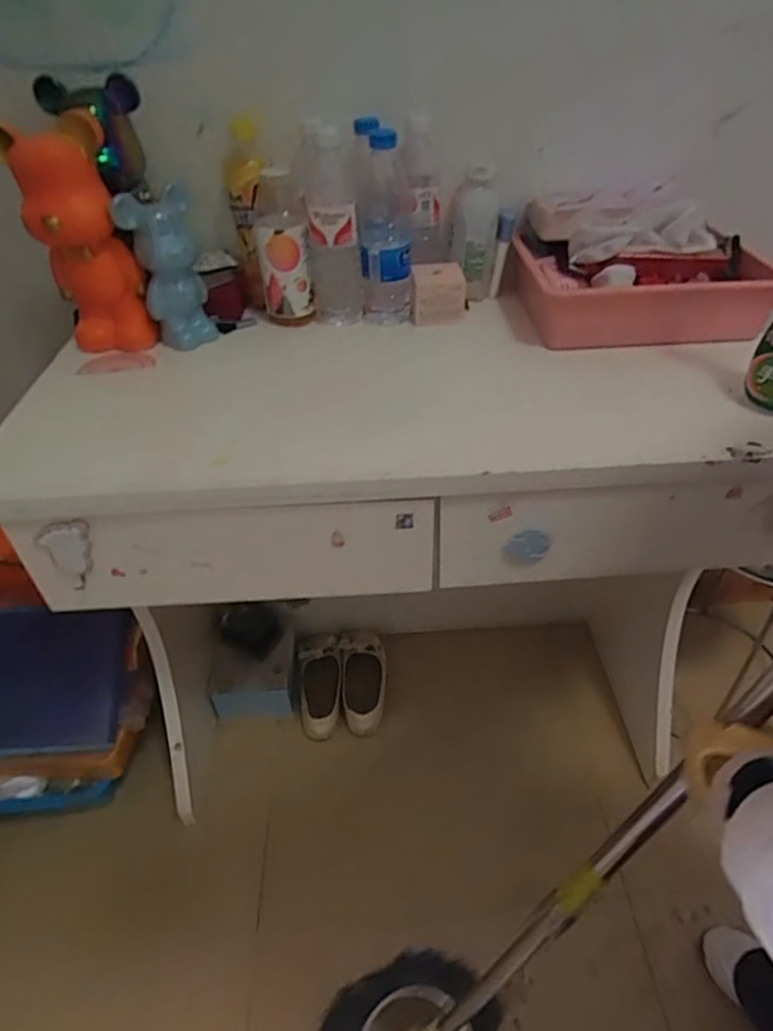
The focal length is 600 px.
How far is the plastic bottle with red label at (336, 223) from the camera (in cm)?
78.1
